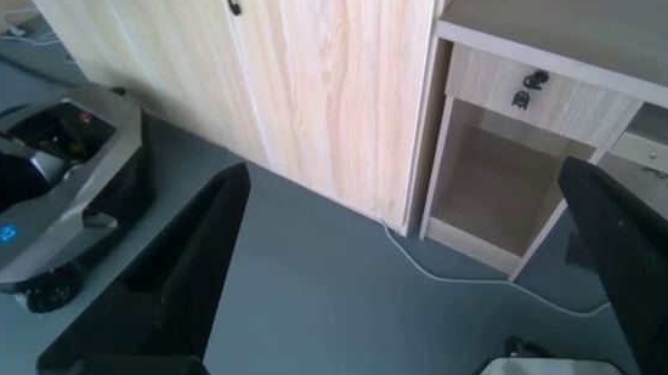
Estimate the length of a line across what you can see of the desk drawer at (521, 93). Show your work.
Actual size ≈ 29.7 cm
Opposite edges: (449, 70), (625, 126)
Apparent size = √((625 - 449)² + (126 - 70)²) = 185 px
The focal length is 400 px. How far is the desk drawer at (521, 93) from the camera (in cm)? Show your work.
Depth = focal length · actual size / apparent size = 400 · 29.7 / 185 = 64.2 cm
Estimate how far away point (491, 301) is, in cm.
109.7
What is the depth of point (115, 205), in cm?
106.8
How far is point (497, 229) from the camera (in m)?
1.084
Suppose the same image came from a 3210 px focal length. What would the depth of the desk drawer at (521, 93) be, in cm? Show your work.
Depth = focal length · actual size / apparent size = 3210 · 29.7 / 185 = 515.3 cm
